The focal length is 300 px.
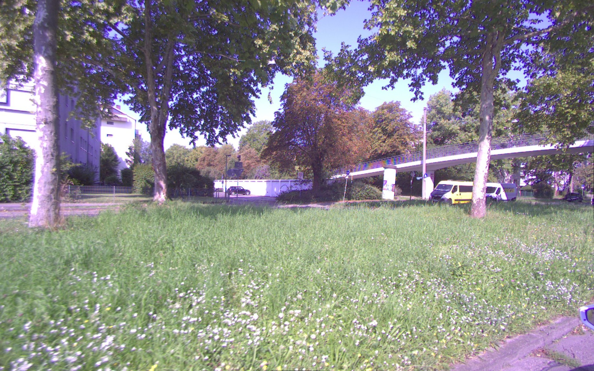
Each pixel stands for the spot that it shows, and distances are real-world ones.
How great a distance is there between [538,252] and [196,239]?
18.5 ft

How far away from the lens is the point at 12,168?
18.7 m

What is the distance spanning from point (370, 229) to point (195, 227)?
11.6 feet

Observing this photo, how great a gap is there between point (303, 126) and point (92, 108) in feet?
51.9

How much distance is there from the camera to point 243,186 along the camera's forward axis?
55564 millimetres

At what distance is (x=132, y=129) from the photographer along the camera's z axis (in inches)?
2821

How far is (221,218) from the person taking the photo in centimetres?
718

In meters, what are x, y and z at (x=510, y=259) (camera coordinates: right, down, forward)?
(3.22, 1.05, 4.65)

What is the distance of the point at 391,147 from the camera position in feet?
158

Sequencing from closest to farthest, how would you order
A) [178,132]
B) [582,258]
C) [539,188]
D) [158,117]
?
[582,258]
[158,117]
[178,132]
[539,188]

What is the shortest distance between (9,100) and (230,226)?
25.8 meters

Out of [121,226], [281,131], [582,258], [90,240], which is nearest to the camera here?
[90,240]

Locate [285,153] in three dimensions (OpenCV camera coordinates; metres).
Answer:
(-1.29, -3.11, 28.45)

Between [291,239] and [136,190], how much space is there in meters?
30.4

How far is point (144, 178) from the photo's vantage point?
101 ft

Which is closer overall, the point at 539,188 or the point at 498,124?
the point at 498,124

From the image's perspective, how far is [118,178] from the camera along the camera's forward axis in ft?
190

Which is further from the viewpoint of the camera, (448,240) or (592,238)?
(592,238)

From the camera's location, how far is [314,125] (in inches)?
1247

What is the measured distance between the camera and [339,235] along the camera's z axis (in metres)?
5.74

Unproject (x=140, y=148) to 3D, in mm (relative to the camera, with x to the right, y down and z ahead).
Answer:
(-29544, -6953, 56849)

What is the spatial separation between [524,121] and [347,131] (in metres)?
14.6

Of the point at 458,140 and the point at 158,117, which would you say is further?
the point at 458,140
